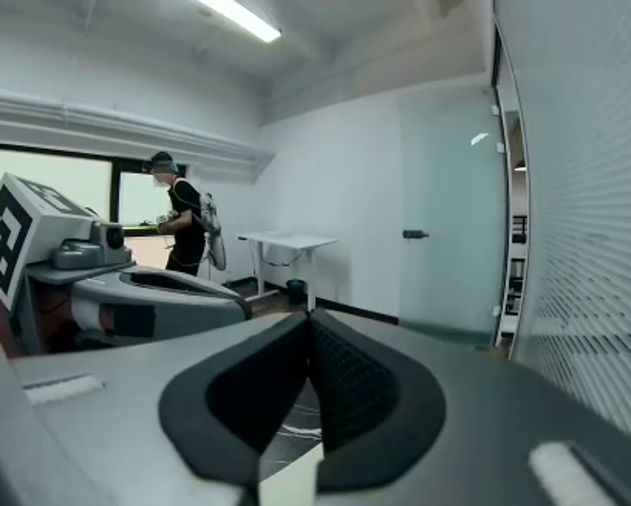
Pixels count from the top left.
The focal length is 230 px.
**From where this photo was taken, how far away is the spot at pixel x=228, y=33? Use a full sentence.**
The photo places the spot at pixel x=228, y=33 at a depth of 5.8 ft.

**From where this photo was taken, how far away is the spot at pixel x=435, y=331? Use a full sentence.**
The photo places the spot at pixel x=435, y=331 at a depth of 6.4 ft.

**From where this photo was taken, how far away is the spot at pixel x=232, y=113? Use a full sentence.**
The photo places the spot at pixel x=232, y=113 at a depth of 8.6 ft.

